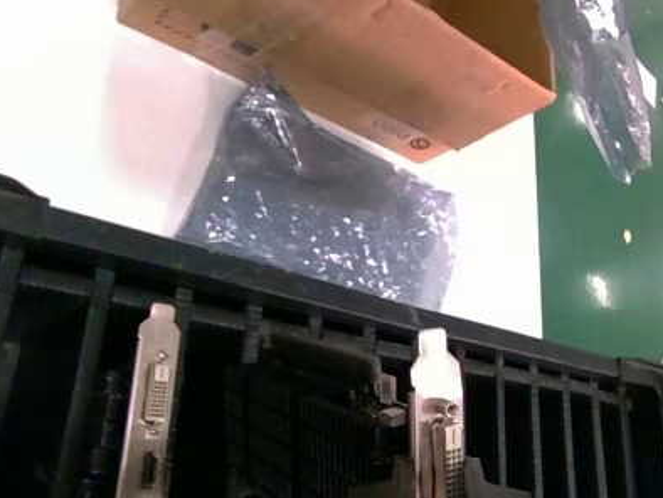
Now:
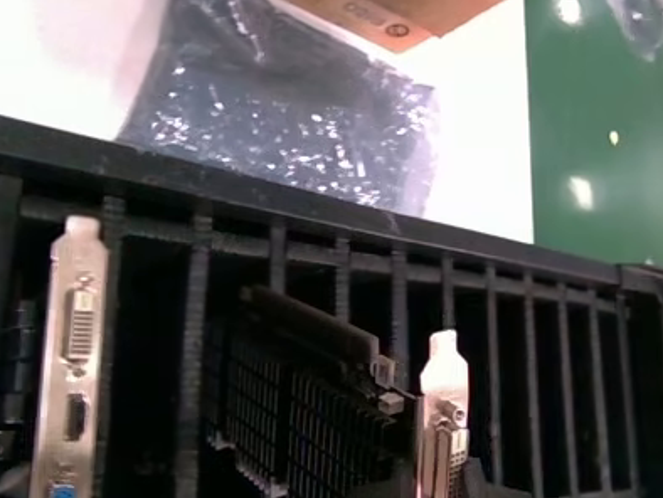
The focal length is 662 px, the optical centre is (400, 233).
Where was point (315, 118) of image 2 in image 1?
[346, 221]
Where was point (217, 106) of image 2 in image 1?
[262, 209]
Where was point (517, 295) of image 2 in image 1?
[524, 384]
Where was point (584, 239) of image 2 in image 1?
[600, 337]
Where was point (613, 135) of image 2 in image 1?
[626, 235]
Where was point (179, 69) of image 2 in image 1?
[231, 177]
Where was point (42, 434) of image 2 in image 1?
[123, 482]
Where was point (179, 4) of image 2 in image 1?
[233, 121]
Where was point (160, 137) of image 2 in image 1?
[213, 235]
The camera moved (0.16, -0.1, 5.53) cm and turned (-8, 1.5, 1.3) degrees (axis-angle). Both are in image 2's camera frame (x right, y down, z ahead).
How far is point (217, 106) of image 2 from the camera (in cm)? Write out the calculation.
Match in image 1: (262, 209)
Lens distortion: small
With the camera's turn undone = (262, 209) rotated by (8, -1.5, -1.3) degrees = (240, 118)
Parallax in x = 240 - 217 = 23 px
Pixels from centre = 240 - 400 = -160 px
Depth = (focal length * move right - pixels from centre * move ahead) / parallax = (662 * 0.16 - (-160) * 5.53) / 23 = (105.92 - (-884.8)) / 23 = 990.72 / 23 = 43.1 cm
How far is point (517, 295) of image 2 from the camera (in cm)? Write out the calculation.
Match in image 1: (524, 384)
Lens distortion: small
With the camera's turn undone = (524, 384) rotated by (8, -1.5, -1.3) degrees = (506, 286)
Parallax in x = 506 - 517 = -11 px
Pixels from centre = 506 - 400 = 106 px
Depth = (focal length * move right - pixels from centre * move ahead) / parallax = (662 * 0.16 - 106 * 5.53) / (-11) = (105.92 - 586.18) / (-11) = -480.26 / (-11) = 43.7 cm
